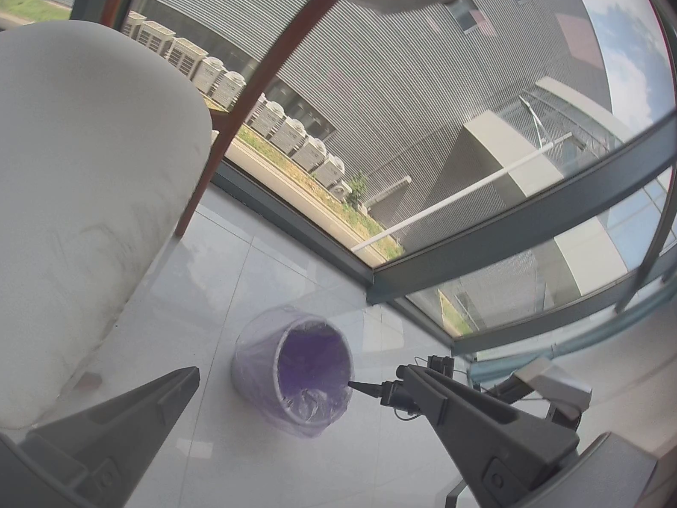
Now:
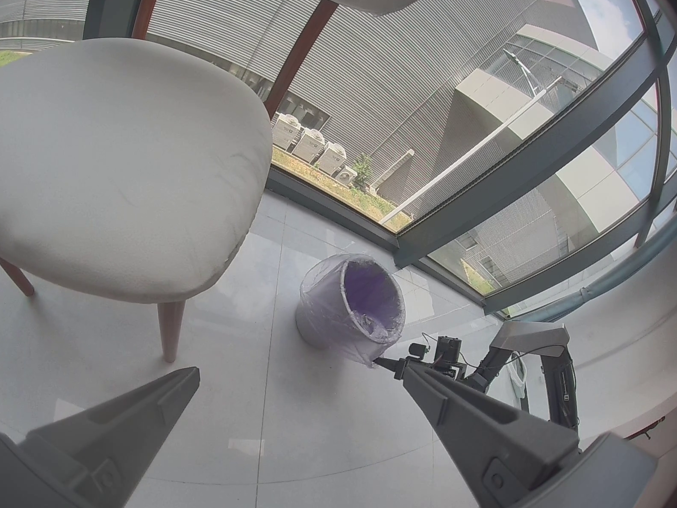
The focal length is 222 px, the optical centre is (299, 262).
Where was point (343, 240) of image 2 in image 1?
[313, 268]
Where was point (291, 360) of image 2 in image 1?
[227, 398]
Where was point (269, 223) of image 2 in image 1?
[232, 241]
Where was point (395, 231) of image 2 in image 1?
[373, 265]
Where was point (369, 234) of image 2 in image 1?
[342, 266]
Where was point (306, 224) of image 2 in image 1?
[275, 246]
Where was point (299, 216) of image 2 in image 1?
[270, 235]
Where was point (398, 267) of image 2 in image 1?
[369, 303]
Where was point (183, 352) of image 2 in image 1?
[109, 376]
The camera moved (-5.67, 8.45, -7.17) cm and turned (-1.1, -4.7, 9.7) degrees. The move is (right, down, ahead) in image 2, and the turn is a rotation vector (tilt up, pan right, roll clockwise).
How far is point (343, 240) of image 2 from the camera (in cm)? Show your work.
In image 1: (313, 268)
Lens distortion: small
Corrected for the turn = (313, 268) rotated by (1.1, 4.7, -9.7) degrees = (332, 260)
Shift in y = 260 - 240 = 20 px
Pixels from centre = 260 - 262 = -2 px
Depth = (focal length · move down - pixels from centre · move ahead) / shift = (222 · 8.45 - (-2) · (-7.17)) / 20 = (1875.9 - 14.34) / 20 = 1861.56 / 20 = 93.1 cm
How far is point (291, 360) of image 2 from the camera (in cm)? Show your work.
In image 1: (227, 398)
Lens distortion: too large to triangulate
Estimated depth ≈ 56.7 cm
